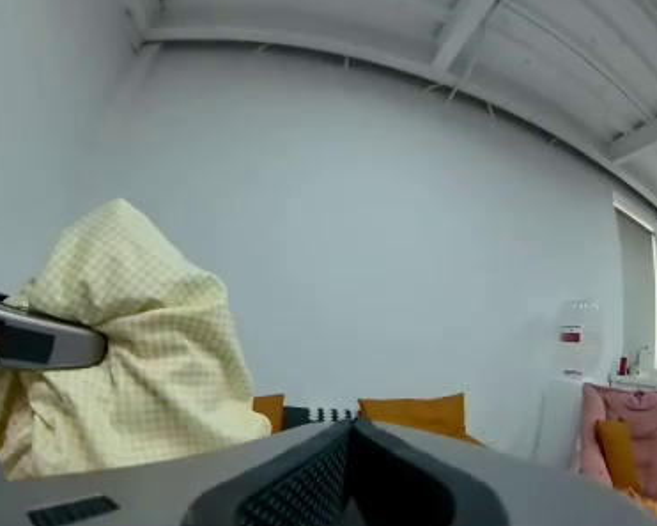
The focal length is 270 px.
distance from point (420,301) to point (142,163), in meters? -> I'd say 1.61 meters.
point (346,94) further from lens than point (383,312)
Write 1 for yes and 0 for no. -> 1
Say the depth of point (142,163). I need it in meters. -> I'd say 1.25 meters.
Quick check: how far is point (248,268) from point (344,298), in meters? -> ~0.46 meters
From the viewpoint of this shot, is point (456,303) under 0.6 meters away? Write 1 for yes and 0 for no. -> 0
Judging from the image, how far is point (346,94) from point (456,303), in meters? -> I get 1.35 meters.
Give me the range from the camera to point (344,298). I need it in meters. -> Somewhere near 1.24 meters.
